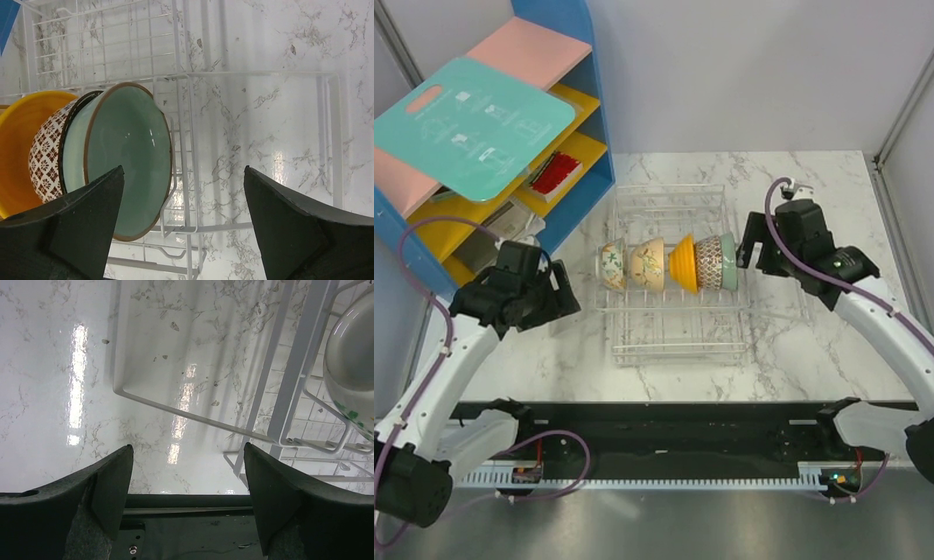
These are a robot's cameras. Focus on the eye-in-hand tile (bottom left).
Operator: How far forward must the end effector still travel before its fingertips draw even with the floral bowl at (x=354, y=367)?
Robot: Roughly 2.0 centimetres
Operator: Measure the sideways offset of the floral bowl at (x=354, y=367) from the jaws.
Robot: 9.1 centimetres to the right
